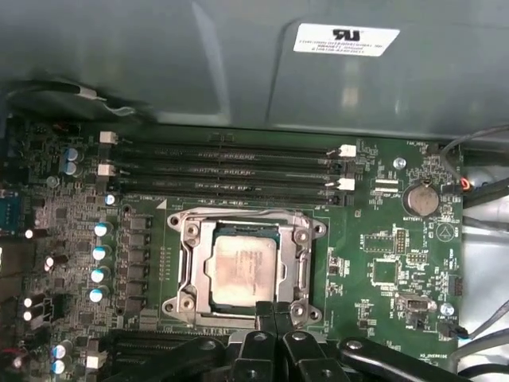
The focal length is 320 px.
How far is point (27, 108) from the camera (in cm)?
18.4
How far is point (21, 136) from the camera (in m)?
0.206
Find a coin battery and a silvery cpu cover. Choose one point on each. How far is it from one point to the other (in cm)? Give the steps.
Coin battery: at (421, 200), depth ≈ 20.3 cm
Silvery cpu cover: at (301, 267), depth ≈ 19.8 cm
Offset across the image ≈ 8.8 cm
Depth offset = 20.3 - 19.8 = 0.5 cm
Distance = √(offset across the image² + depth offset²) = √(8.8² + 0.5²) = 8.8 cm
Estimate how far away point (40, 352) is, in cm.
20.1
